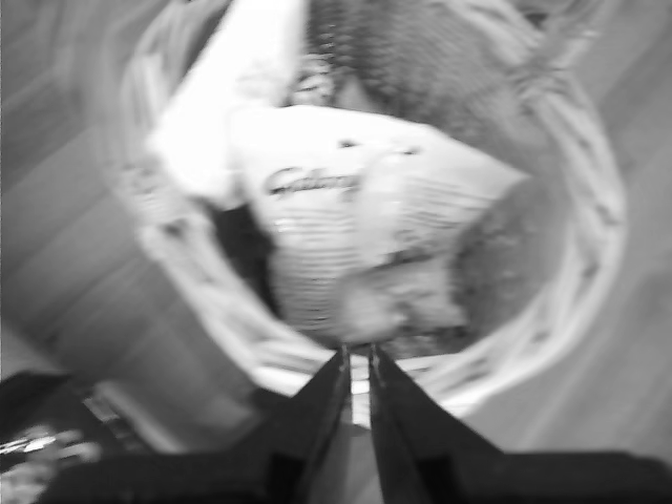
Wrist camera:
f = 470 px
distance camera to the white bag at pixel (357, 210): 20.7 centimetres
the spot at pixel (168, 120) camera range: 17.8 centimetres
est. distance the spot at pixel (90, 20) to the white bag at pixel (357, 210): 27.8 centimetres
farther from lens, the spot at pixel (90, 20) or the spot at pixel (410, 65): the spot at pixel (90, 20)
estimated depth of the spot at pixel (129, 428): 20.2 centimetres
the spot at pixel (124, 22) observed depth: 34.5 centimetres
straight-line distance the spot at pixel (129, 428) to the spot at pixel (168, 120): 12.8 centimetres
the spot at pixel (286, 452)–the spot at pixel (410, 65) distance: 22.5 centimetres
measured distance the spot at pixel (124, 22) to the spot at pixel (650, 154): 38.0 centimetres
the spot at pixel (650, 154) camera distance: 32.4 centimetres
